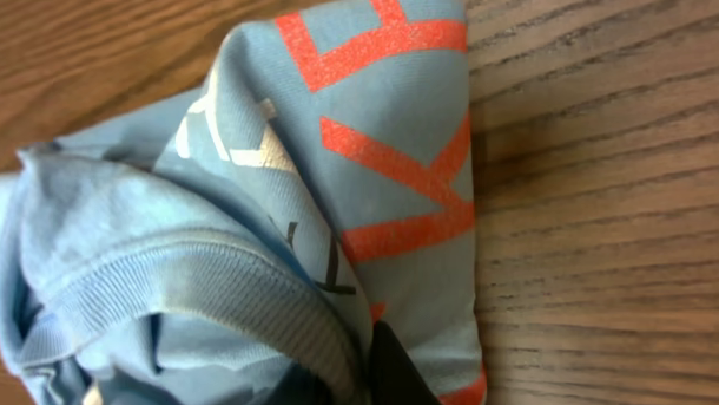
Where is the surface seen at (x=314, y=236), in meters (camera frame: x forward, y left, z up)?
(0.096, 0.011, -0.009)

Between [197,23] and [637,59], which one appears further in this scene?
[197,23]

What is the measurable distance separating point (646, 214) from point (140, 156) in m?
0.176

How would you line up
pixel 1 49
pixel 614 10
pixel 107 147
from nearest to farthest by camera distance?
pixel 614 10 < pixel 107 147 < pixel 1 49

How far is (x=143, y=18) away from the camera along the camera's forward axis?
0.151 meters

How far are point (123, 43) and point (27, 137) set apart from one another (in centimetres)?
8.1

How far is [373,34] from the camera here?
10.9 cm

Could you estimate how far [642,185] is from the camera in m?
0.112

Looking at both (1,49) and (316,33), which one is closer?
(316,33)

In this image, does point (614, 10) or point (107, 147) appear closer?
point (614, 10)

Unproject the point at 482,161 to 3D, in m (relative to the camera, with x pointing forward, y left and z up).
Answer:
(0.124, -0.040, 0.013)

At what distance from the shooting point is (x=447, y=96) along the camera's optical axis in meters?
0.112

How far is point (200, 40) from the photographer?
0.476 ft

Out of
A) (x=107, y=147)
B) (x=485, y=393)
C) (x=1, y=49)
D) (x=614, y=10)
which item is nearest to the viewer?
(x=614, y=10)

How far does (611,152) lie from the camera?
112 mm

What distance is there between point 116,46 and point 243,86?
92mm

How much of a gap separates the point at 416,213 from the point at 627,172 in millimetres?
62

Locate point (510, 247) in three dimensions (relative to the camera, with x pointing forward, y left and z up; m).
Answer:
(0.127, -0.050, -0.015)

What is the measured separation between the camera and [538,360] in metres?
0.132

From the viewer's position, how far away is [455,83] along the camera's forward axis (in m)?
0.112

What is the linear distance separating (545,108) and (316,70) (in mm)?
69

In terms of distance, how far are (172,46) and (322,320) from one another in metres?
0.129

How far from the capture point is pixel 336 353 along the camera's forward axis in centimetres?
7.8
